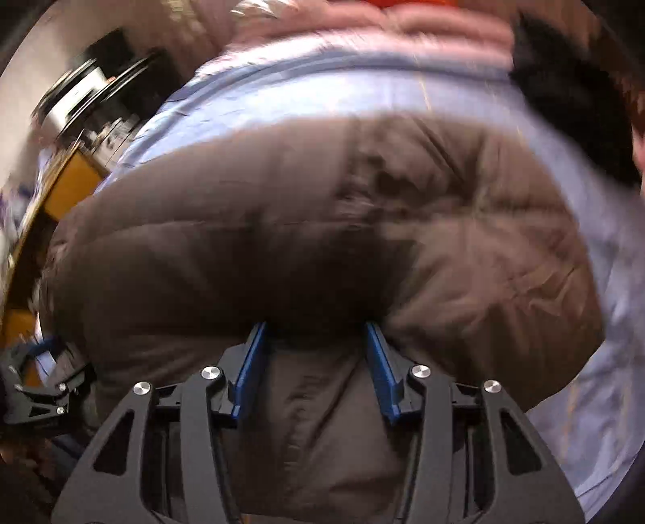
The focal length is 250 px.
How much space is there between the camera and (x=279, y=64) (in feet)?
1.836

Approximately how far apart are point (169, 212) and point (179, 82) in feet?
6.832

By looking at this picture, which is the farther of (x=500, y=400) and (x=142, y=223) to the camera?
(x=142, y=223)

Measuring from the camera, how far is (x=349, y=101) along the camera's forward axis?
15.27 inches

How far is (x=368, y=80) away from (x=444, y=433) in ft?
2.013

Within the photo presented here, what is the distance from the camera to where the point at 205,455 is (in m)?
0.042

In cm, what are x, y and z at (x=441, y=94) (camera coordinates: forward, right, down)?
(38.1, 25.7, -36.7)

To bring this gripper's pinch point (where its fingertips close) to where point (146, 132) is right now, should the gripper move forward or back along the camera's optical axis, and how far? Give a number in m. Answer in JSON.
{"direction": "forward", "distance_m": 0.420}

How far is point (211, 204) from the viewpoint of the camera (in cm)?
12.8

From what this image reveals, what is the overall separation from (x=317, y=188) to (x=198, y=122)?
549mm

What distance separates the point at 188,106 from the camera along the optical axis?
21.38 inches

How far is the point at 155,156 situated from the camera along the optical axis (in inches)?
17.25

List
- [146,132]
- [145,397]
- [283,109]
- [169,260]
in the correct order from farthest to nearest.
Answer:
1. [146,132]
2. [283,109]
3. [169,260]
4. [145,397]

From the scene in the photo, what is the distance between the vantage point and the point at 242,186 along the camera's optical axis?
0.425ft

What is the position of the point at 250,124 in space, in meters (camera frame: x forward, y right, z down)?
(0.400, -0.134, -0.272)

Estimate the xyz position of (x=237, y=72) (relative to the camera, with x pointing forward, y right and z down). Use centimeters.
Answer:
(61.3, -28.5, -66.9)

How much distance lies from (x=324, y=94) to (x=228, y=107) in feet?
0.783

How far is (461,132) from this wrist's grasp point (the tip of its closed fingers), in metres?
0.170

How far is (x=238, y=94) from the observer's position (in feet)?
1.650

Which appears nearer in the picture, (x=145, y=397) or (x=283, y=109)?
(x=145, y=397)

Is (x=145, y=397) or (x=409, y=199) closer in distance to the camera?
(x=145, y=397)

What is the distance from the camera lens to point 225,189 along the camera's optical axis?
0.130 m

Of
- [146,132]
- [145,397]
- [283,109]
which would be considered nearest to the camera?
[145,397]

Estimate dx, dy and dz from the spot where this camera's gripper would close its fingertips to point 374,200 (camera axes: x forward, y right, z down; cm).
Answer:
(-0.2, 2.8, -7.2)

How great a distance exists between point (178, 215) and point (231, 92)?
0.627m

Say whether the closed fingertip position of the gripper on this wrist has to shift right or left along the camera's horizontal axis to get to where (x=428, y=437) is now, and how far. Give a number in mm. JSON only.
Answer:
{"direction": "right", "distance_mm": 28}

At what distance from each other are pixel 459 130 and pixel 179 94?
0.994 metres
